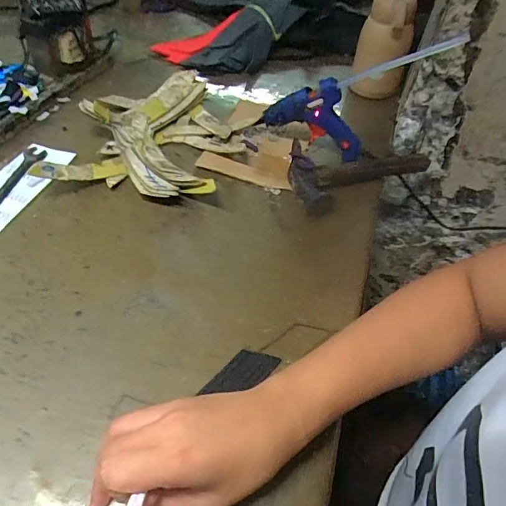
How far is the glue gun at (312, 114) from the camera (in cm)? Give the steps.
Opposite edges: (320, 80), (350, 162)
Real size ≈ 10.8 cm
Size in the image = √((350 − 320)² + (162 − 80)²) = 87 px
Focal length ≈ 420 px
Distance = focal length × real size / size in the image = 420 × 10.8 / 87 = 52.1 cm
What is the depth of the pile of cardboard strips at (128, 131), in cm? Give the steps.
Opposite edges: (29, 172), (241, 127)
Real size ≈ 27.4 cm
Size in the image = √((241 − 29)² + (172 − 127)²) = 217 px
Distance = focal length × real size / size in the image = 420 × 27.4 / 217 = 53.0 cm
